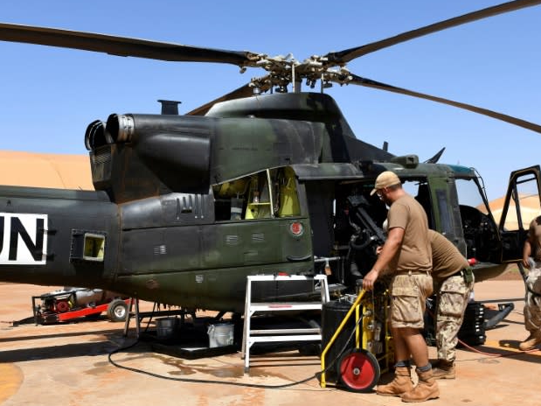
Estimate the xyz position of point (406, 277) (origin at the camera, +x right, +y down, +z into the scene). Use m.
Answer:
(1.33, 0.73, 5.75)

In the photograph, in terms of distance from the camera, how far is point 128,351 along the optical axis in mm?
8310

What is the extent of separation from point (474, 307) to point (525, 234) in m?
1.73

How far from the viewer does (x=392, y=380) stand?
6.37 meters

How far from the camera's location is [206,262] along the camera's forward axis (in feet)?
25.6

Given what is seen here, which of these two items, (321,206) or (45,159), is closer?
(321,206)

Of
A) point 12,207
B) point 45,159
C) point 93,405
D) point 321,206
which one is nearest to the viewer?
point 93,405

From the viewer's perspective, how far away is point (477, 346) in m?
8.32

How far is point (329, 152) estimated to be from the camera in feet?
29.6

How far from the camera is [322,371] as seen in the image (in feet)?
20.0

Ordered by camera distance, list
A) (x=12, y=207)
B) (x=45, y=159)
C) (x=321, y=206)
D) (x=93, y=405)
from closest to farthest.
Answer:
1. (x=93, y=405)
2. (x=12, y=207)
3. (x=321, y=206)
4. (x=45, y=159)

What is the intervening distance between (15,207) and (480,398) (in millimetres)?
5648

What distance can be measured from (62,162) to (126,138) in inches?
1640

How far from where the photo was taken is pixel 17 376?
270 inches

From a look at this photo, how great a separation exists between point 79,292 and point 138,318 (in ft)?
10.7

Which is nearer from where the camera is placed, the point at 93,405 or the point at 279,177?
the point at 93,405

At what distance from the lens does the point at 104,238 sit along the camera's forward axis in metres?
7.50

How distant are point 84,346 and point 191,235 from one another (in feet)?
8.73

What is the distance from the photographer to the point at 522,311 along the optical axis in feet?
40.6

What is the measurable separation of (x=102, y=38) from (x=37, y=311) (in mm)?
6906

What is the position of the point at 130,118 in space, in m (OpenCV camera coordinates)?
(-1.81, -1.09, 7.63)

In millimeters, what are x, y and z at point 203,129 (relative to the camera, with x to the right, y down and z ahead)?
(-911, -1001, 7987)

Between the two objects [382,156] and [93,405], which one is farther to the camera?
[382,156]
